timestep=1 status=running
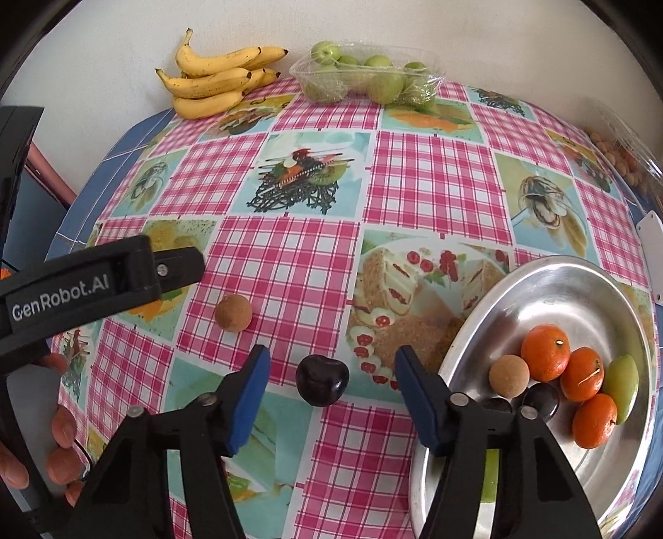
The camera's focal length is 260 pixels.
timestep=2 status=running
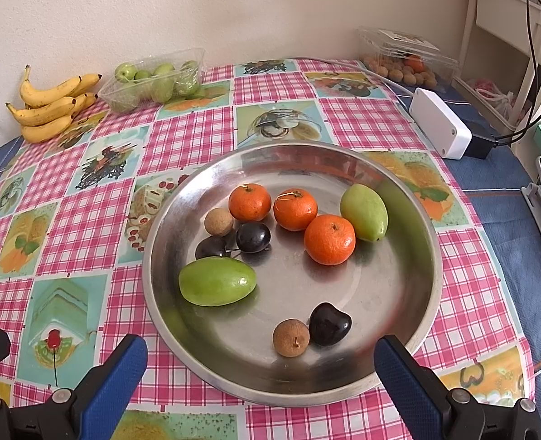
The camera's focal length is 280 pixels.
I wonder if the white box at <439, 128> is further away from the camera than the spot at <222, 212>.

yep

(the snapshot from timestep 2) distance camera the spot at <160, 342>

187 millimeters

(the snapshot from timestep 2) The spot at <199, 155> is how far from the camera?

320 millimeters

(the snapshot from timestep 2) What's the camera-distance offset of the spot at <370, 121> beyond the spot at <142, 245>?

103 millimeters

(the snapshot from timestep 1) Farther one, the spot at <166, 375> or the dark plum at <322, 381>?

the spot at <166, 375>

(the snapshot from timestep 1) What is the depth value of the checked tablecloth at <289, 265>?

180 millimeters

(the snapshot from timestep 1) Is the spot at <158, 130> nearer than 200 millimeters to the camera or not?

nope

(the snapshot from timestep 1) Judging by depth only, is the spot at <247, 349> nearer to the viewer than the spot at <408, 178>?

yep

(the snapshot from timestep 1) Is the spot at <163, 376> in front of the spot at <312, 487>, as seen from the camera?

nope

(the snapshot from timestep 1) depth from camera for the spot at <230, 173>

234 millimeters

